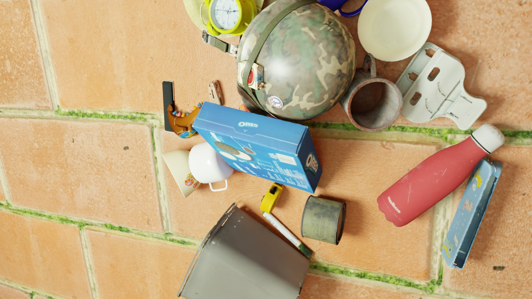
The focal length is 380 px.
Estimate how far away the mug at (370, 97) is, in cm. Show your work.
Endpoints: (356, 69), (396, 120)
True span: about 11.1 cm
Span in pixels = sqrt((396 - 356)^2 + (120 - 69)^2) = 65 px
Distance = focal length * true span / span in pixels = 380 * 11.1 / 65 = 64.9 cm
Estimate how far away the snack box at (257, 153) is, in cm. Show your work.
Endpoints: (192, 127), (321, 167)
True span: about 25.6 cm
Span in pixels = sqrt((321 - 192)^2 + (167 - 127)^2) = 135 px
Distance = focal length * true span / span in pixels = 380 * 25.6 / 135 = 72.1 cm
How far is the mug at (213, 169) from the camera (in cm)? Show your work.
Endpoints: (191, 148), (227, 187)
True span: about 12.0 cm
Span in pixels = sqrt((227 - 191)^2 + (187 - 148)^2) = 53 px
Distance = focal length * true span / span in pixels = 380 * 12.0 / 53 = 86.0 cm
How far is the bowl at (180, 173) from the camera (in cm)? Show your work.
Endpoints: (168, 151), (191, 193)
True span: about 11.2 cm
Span in pixels = sqrt((191 - 168)^2 + (193 - 151)^2) = 48 px
Distance = focal length * true span / span in pixels = 380 * 11.2 / 48 = 88.7 cm
